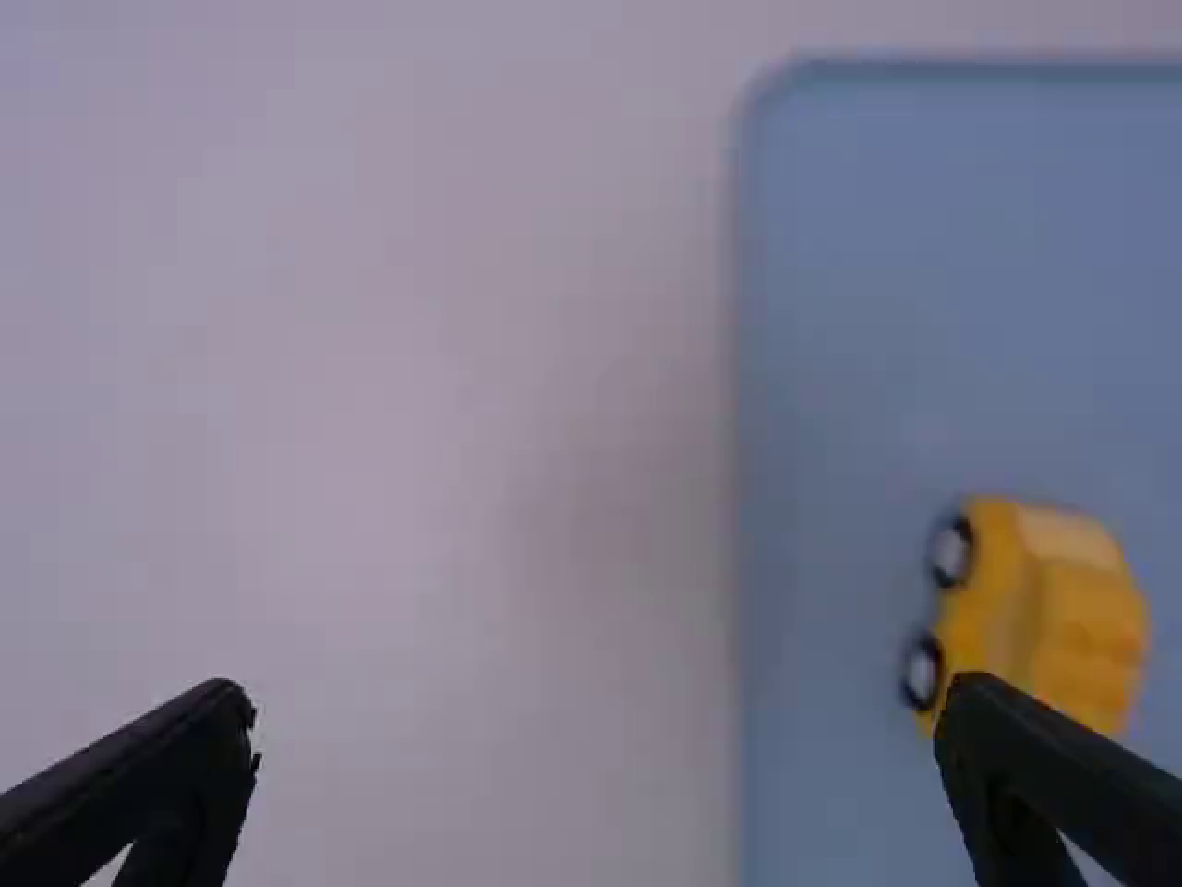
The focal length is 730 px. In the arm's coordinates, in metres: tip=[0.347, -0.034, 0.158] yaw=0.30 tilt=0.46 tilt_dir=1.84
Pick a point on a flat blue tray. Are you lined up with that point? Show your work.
Flat blue tray: at (924, 278)
Spot straight below the gripper: (593, 540)
Error right in the image: about 0.139 m
Error up in the image: about 0.107 m
Image right, in the arm's axes = (cos(yaw), sin(yaw)) = (cos(0.30), sin(0.30)) = (0.955, 0.296)
Image up, in the arm's axes = (-sin(yaw), cos(yaw)) = (-0.296, 0.955)
Move = error right * image right + error up * image up = 0.139 * (0.955, 0.296) + 0.107 * (-0.296, 0.955) = (0.101, 0.143) m
Goal = tip + move = (0.347, -0.034) + (0.101, 0.143) = (0.448, 0.109) m
Distance to move = sqrt(0.101^2 + 0.143^2) = 0.175 m
Lined up (within 0.02 m)? 0.175 >= 0.02, so no
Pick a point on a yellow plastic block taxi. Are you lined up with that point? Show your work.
Yellow plastic block taxi: at (1044, 612)
Spot straight below the gripper: (593, 540)
Error right in the image: about 0.156 m
Error up in the image: about -0.022 m
Image right, in the arm's axes = (cos(yaw), sin(yaw)) = (cos(0.30), sin(0.30)) = (0.955, 0.296)
Image up, in the arm's axes = (-sin(yaw), cos(yaw)) = (-0.296, 0.955)
Move = error right * image right + error up * image up = 0.156 * (0.955, 0.296) + (-0.022) * (-0.296, 0.955) = (0.155, 0.025) m
Goal = tip + move = (0.347, -0.034) + (0.155, 0.025) = (0.502, -0.009) m
Distance to move = sqrt(0.155^2 + 0.025^2) = 0.157 m
Lined up (within 0.02 m)? 0.157 >= 0.02, so no
